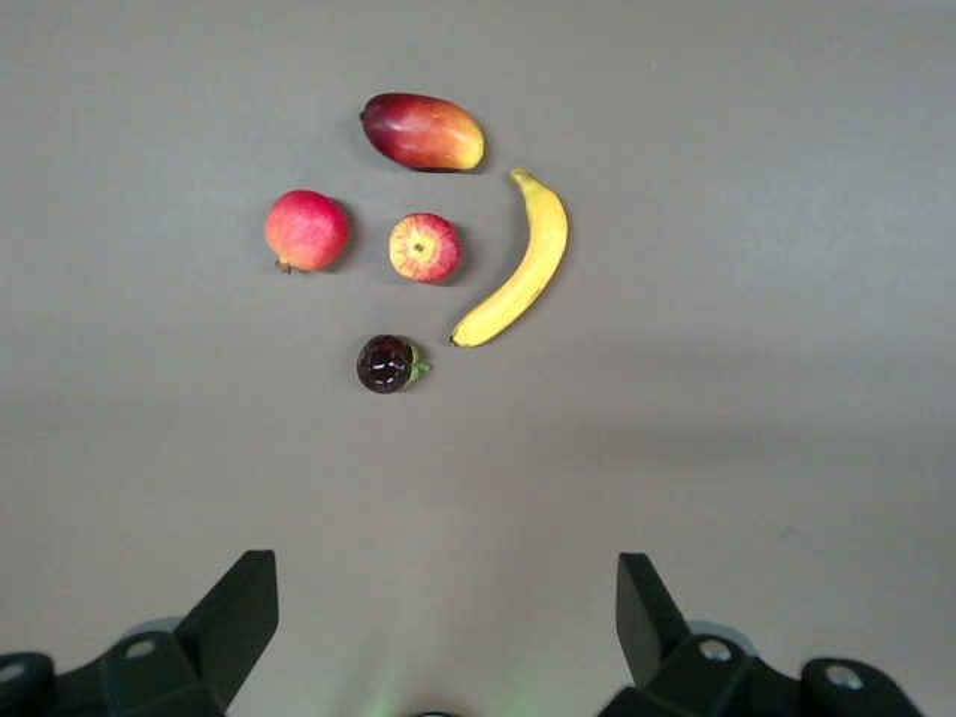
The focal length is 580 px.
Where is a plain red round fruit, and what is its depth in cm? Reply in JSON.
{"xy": [306, 227], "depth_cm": 56.0}
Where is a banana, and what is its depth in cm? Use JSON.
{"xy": [516, 295], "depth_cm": 58.2}
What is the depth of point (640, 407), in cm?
63.6
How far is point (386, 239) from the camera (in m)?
0.620
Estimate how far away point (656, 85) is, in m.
0.581
